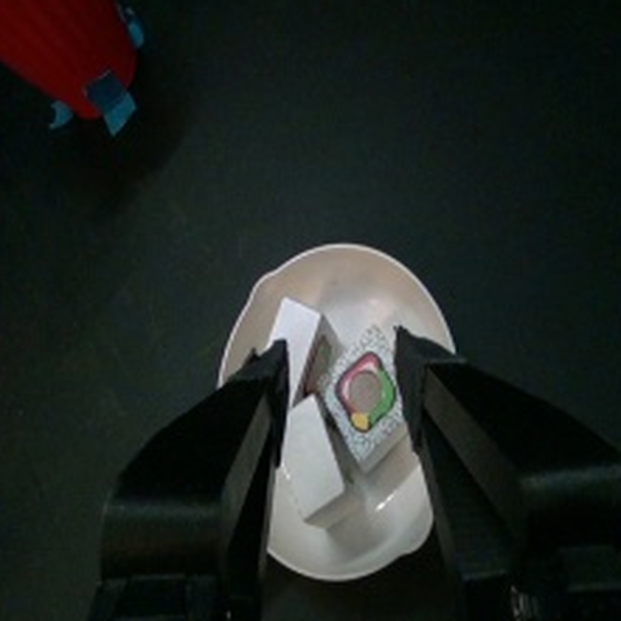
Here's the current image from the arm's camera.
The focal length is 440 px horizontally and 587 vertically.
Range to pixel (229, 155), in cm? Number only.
29.8
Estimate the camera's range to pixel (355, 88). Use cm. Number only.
28.5
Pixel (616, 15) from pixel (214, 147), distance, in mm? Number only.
255
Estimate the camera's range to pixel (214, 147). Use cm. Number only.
30.4
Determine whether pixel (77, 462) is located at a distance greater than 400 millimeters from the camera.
No.
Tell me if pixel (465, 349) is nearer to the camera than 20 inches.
Yes.
